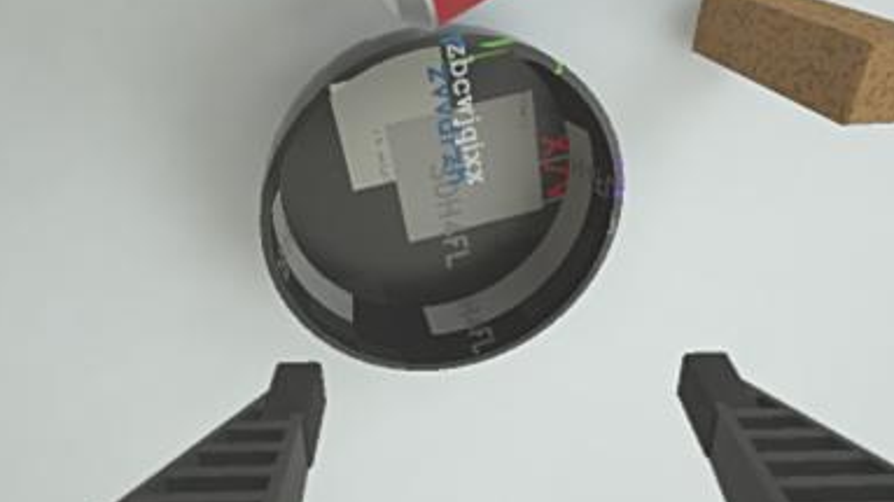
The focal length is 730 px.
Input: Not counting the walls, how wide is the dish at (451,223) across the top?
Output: 9.0 cm.
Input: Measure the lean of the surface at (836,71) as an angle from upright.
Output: 0°.
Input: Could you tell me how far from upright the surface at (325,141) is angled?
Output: 90°.
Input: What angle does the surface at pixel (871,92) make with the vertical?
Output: 89°.
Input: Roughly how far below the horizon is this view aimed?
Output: 58°.
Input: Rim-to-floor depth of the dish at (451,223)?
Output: 2.5 cm.
